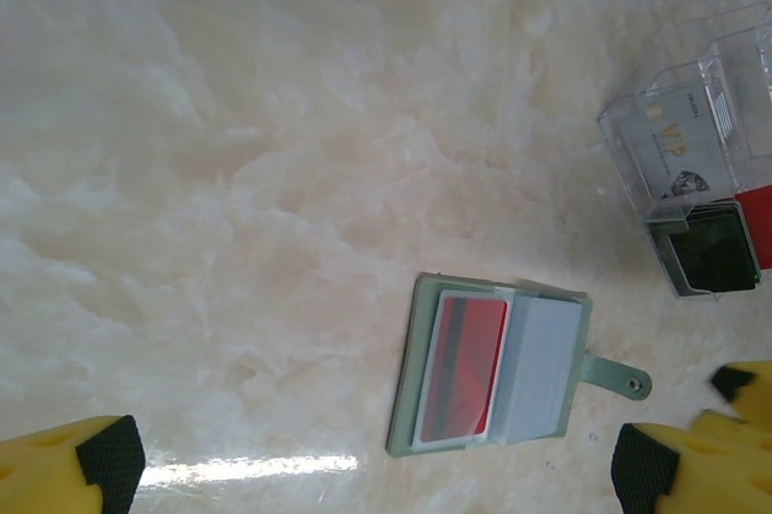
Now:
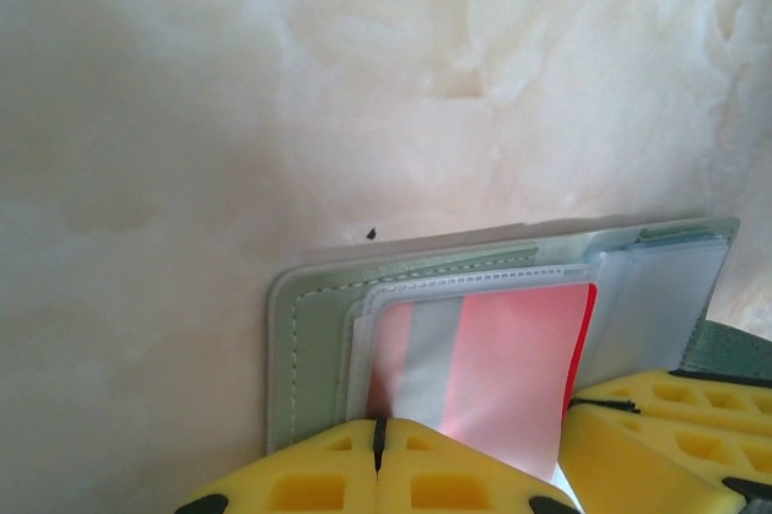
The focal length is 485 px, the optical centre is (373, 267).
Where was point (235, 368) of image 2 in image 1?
[401, 305]
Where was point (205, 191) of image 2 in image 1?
[403, 253]
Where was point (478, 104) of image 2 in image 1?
[470, 239]
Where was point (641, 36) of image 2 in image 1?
[526, 222]
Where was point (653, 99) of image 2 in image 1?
[535, 243]
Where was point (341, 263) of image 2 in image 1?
[430, 280]
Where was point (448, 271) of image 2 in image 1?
[461, 289]
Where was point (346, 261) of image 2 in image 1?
[432, 280]
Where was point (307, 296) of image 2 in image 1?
[421, 287]
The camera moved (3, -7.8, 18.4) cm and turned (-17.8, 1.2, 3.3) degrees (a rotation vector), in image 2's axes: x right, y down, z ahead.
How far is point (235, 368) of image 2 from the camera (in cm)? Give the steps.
In image 1: (401, 305)
Lens distortion: small
With the camera's turn undone = (401, 305) rotated by (17.8, -1.2, -3.3) degrees = (389, 151)
Shift in y = 151 - 368 = -217 px
Pixels from centre = 151 - 267 = -116 px
Depth = (focal length * move down - pixels from centre * move ahead) / shift = (485 * (-7.8) - (-116) * 18.4) / (-217) = (-3783 - (-2134.4)) / (-217) = -1648.6 / (-217) = 7.6 cm
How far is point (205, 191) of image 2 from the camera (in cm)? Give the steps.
In image 1: (403, 253)
Lens distortion: small
With the camera's turn undone = (403, 253) rotated by (17.8, -1.2, -3.3) degrees = (389, 94)
Shift in x = 389 - 205 = 184 px
Pixels from centre = 389 - 373 = 16 px
Depth = (focal length * move right - pixels from centre * move ahead) / shift = (485 * 3 - 16 * 18.4) / 184 = (1455 - 294.4) / 184 = 1160.6 / 184 = 6.3 cm
